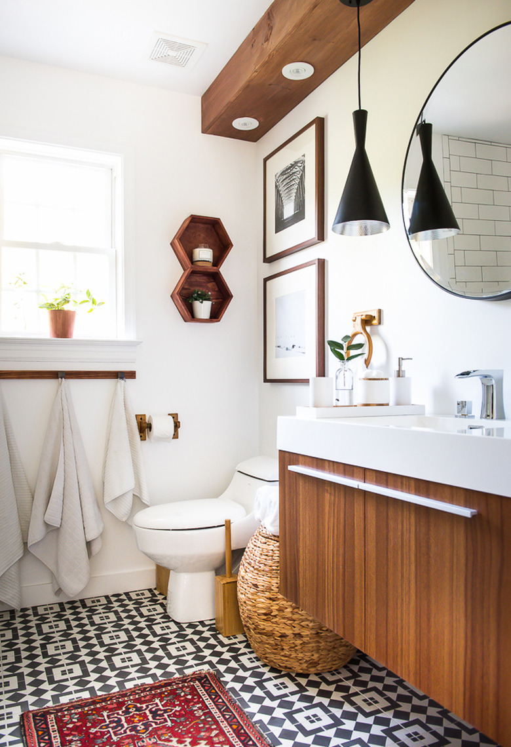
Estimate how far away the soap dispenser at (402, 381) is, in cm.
183.1
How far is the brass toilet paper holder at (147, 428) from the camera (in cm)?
282.2
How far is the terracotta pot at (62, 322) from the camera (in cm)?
265.2
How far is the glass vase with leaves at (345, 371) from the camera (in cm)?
200.8
